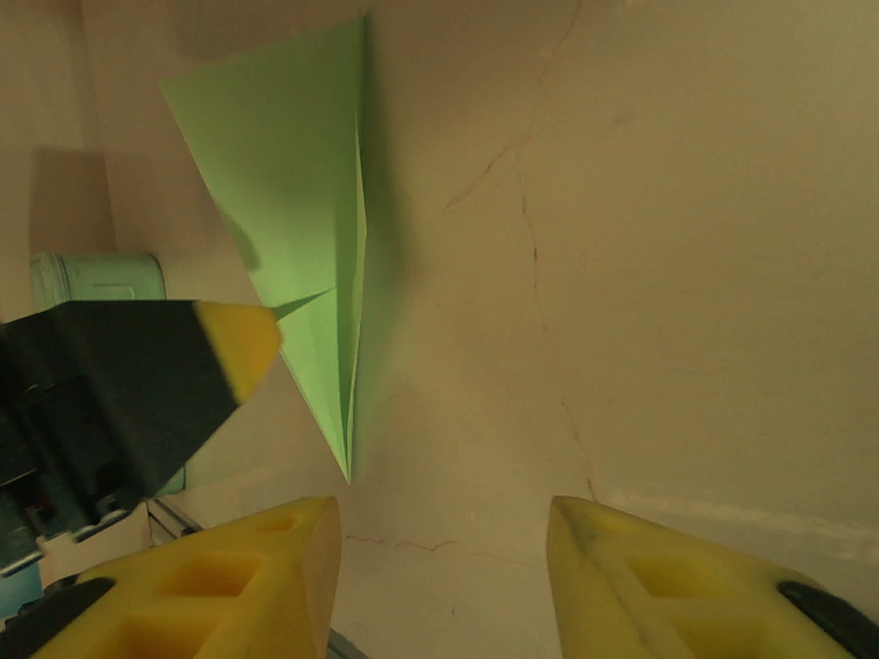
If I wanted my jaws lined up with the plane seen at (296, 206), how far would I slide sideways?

Left 63 mm.

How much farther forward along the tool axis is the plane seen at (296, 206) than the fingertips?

159 mm.

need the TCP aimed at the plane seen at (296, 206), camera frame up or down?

Up.

